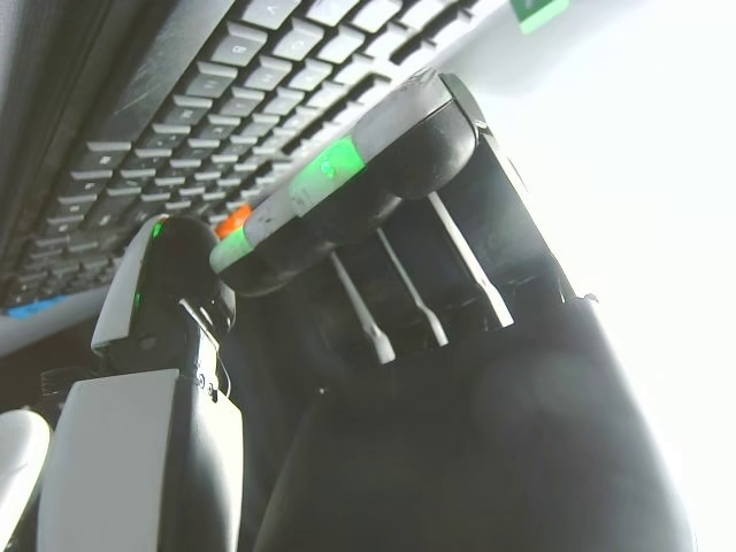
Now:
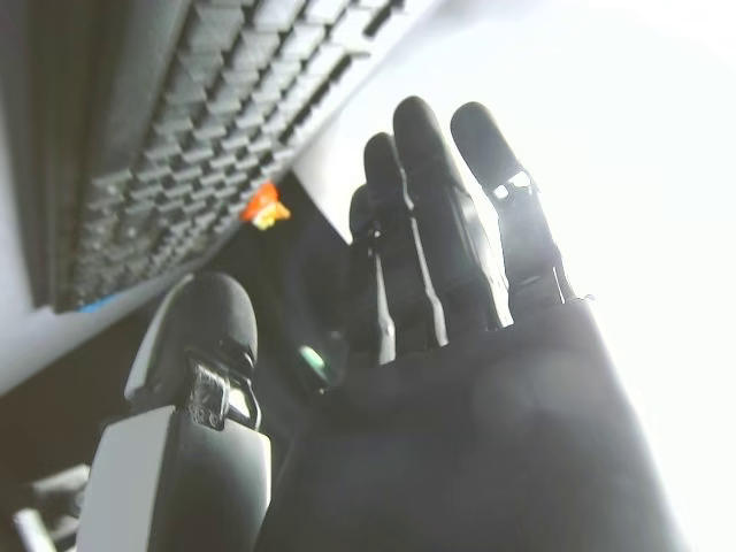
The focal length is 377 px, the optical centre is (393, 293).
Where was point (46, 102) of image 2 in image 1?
[72, 40]
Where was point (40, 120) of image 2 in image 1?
[56, 60]
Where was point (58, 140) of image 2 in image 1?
[68, 87]
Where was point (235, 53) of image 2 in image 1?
[279, 37]
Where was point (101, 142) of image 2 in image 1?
[116, 98]
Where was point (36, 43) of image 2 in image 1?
out of view
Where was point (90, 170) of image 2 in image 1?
[91, 131]
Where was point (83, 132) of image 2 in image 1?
[99, 84]
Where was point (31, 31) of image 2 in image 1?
out of view
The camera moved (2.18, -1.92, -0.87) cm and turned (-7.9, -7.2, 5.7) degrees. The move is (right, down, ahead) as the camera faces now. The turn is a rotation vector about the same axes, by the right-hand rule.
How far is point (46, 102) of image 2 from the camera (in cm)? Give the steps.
Same point in image 1: (72, 40)
Lens distortion: too large to triangulate
Estimated depth ≈ 11.6 cm
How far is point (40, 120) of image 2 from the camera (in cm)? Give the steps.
Same point in image 1: (56, 60)
Lens distortion: too large to triangulate
Estimated depth ≈ 12.3 cm
